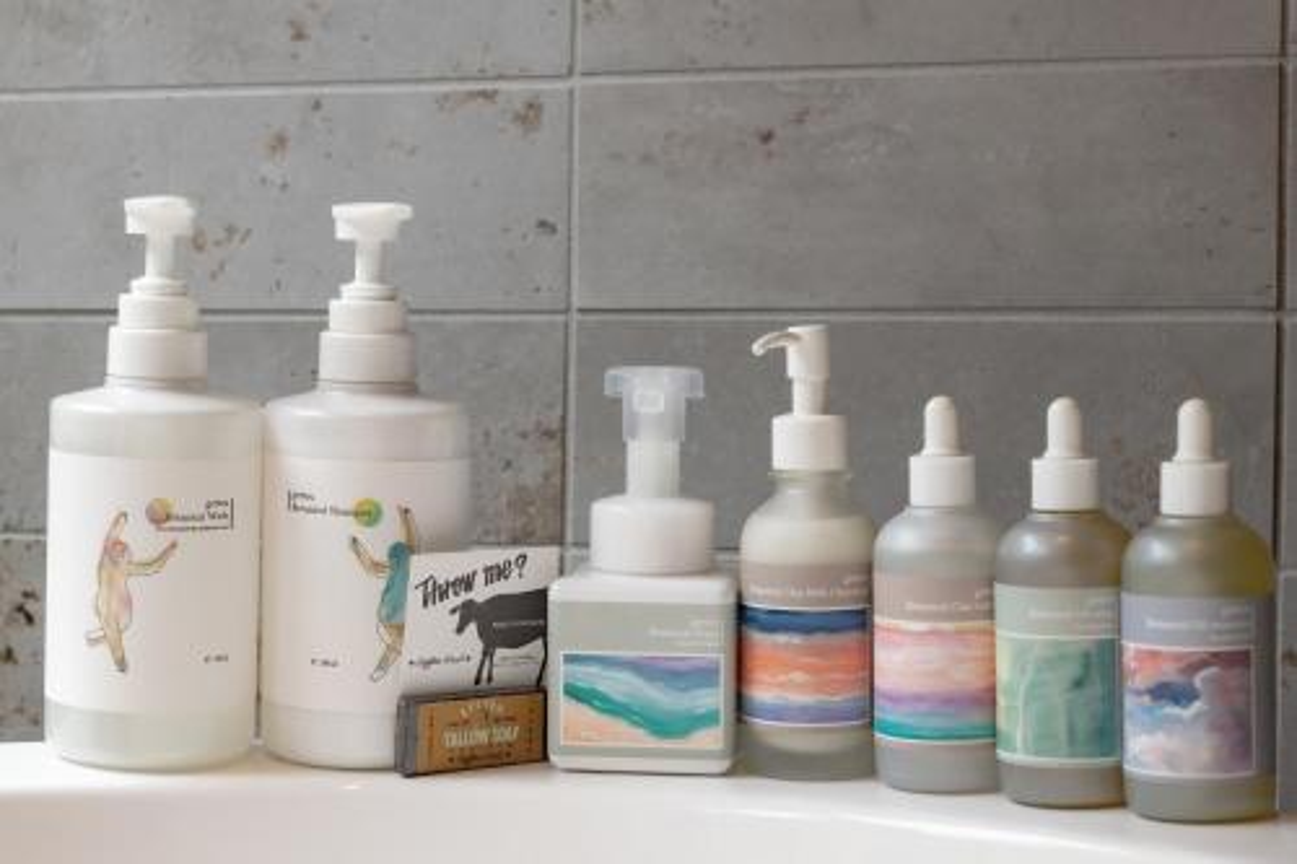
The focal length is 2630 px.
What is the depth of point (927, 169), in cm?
111.9
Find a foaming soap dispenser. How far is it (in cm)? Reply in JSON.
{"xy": [154, 535], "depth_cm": 98.1}
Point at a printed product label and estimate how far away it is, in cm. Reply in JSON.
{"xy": [151, 585], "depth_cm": 98.3}
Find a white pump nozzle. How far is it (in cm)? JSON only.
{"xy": [652, 481], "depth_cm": 101.3}
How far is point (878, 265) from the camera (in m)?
1.124
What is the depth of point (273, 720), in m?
1.015
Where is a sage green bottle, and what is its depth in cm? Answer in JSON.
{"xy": [1199, 649], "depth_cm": 92.3}
